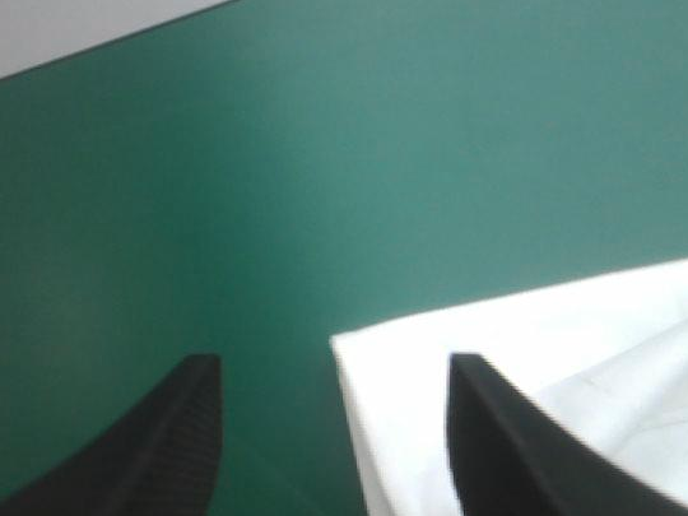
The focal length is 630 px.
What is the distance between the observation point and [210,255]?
272 millimetres

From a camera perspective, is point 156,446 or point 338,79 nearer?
point 156,446

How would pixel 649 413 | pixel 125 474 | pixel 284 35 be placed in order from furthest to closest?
pixel 284 35
pixel 649 413
pixel 125 474

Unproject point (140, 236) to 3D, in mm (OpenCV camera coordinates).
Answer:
(-91, -10, 280)

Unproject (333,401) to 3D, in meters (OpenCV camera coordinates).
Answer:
(-0.004, 0.055, 0.242)

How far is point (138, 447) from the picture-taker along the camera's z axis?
0.274 ft

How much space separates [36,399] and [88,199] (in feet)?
0.30

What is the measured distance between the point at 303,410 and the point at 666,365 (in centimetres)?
13.0

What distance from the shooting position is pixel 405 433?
0.757 feet

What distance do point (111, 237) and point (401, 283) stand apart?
13.2 cm

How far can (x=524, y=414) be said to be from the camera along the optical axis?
0.308 feet

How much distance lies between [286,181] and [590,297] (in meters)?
0.13

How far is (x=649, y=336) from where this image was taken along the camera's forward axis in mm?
231

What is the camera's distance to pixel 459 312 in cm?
24.4

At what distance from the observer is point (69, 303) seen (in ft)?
0.90

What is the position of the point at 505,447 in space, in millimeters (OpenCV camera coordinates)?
(22, 26, 88)

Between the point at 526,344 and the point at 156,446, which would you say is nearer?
the point at 156,446

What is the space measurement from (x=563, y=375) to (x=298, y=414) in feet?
0.32

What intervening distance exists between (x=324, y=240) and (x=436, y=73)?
9.5 cm

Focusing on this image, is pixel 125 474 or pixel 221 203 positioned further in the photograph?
pixel 221 203

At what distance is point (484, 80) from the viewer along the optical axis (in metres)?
0.28

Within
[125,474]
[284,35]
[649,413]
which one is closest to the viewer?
[125,474]

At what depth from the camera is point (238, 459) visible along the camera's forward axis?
0.787ft
